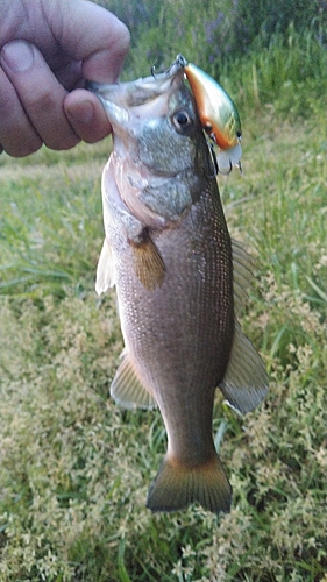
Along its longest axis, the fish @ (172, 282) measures 265 mm.
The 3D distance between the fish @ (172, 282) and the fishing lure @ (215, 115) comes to 109 mm.
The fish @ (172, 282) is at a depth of 543 mm.
